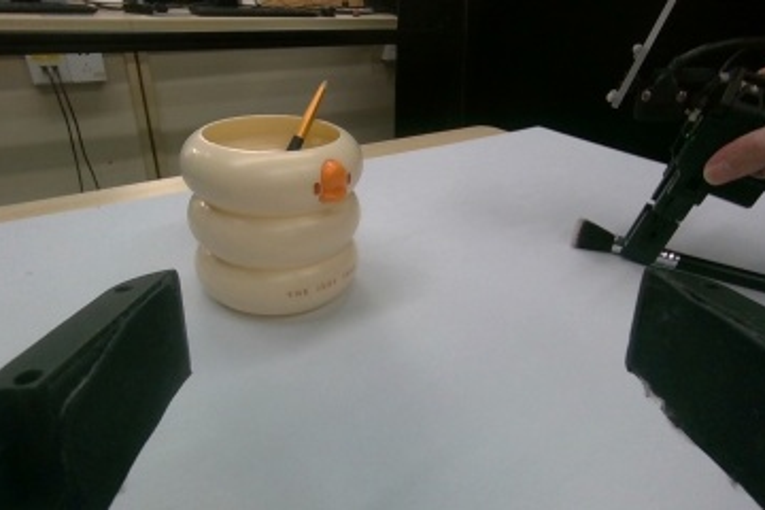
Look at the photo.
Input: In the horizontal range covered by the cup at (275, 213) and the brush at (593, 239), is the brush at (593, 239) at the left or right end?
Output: Right.
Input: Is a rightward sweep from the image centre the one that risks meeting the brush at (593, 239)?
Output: Yes.
